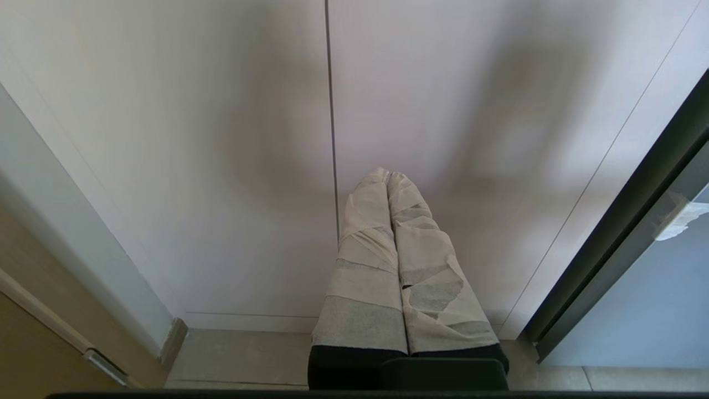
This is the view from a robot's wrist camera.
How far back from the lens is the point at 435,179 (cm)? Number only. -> 64.9
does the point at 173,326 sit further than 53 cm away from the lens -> yep
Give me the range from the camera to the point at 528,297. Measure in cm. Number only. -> 93.2
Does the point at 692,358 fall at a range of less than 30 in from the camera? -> nope
